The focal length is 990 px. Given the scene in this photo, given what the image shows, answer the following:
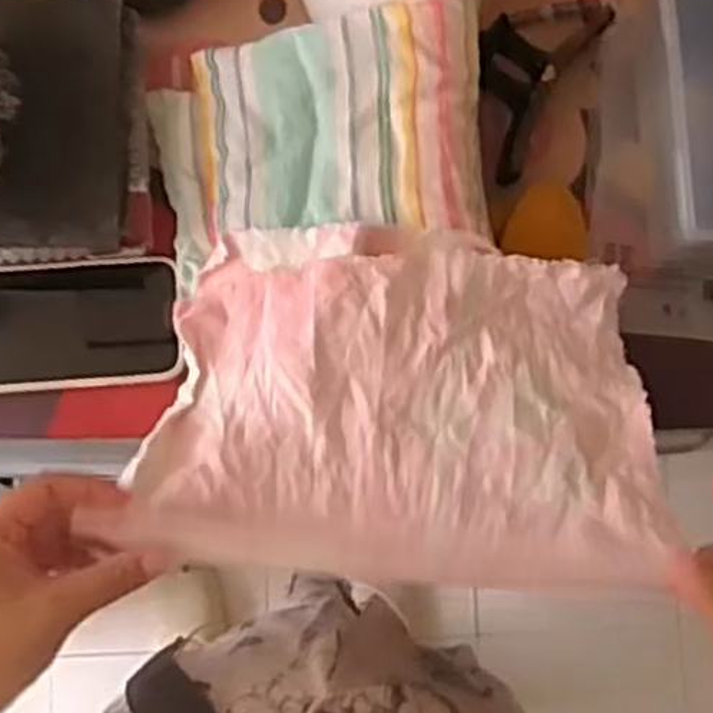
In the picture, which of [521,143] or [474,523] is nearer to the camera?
[474,523]

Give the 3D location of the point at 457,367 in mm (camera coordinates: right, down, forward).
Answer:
(53, 5, 517)

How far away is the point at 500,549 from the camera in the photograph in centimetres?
48.0

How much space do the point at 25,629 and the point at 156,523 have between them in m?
0.082

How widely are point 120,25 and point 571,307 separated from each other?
1.000 ft

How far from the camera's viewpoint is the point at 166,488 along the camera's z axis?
0.509m

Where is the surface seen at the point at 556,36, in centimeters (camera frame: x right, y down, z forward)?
(12.7, -20.4, 62.3)

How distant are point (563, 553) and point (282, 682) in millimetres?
146

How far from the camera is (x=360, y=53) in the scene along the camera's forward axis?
54.0 centimetres

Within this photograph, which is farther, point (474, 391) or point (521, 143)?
point (521, 143)

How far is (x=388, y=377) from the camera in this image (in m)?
0.517

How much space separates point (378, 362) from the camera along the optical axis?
51.8cm

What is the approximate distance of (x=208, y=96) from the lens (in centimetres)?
57.4

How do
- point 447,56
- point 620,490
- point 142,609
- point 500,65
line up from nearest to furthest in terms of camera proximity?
point 620,490 < point 447,56 < point 500,65 < point 142,609

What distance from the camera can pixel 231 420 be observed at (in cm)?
52.6

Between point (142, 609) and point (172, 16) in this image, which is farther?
point (142, 609)

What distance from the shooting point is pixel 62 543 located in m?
0.473

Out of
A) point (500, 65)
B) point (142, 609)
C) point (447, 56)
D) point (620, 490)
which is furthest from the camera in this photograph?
point (142, 609)

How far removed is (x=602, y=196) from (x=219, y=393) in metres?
0.274

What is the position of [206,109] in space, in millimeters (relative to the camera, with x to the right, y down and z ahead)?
(-87, -144, 575)

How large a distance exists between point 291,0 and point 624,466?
0.358 metres

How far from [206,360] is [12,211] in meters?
0.136

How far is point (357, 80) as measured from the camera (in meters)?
0.543
